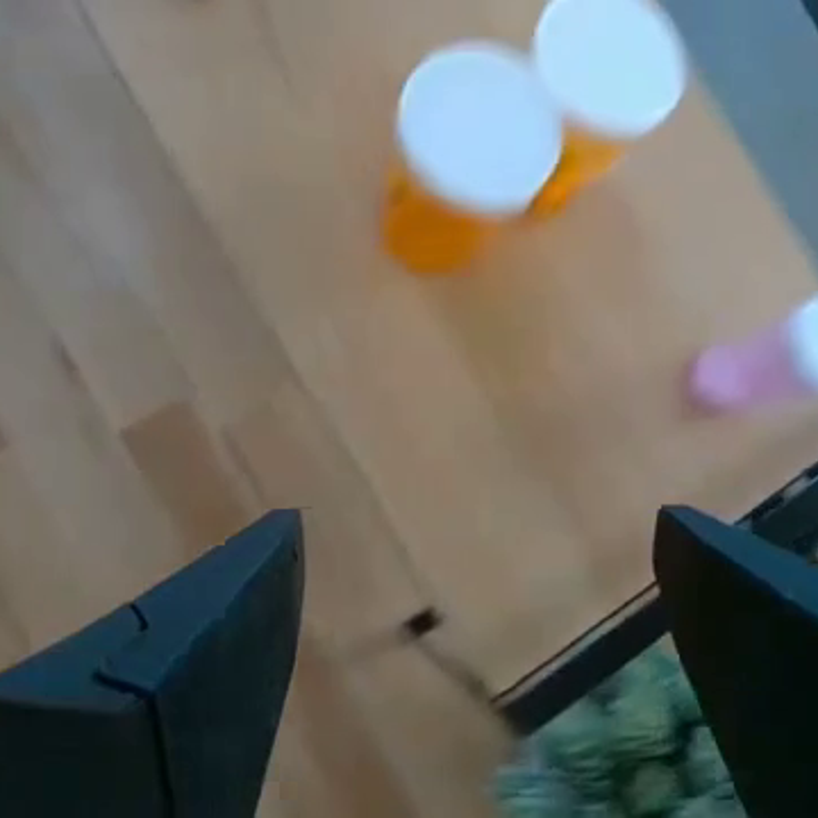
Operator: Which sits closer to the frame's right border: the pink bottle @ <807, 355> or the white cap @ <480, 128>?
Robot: the pink bottle
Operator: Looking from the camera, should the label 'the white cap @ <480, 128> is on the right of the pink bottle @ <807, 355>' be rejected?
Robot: yes
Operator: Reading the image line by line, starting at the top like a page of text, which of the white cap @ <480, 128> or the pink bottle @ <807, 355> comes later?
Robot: the pink bottle
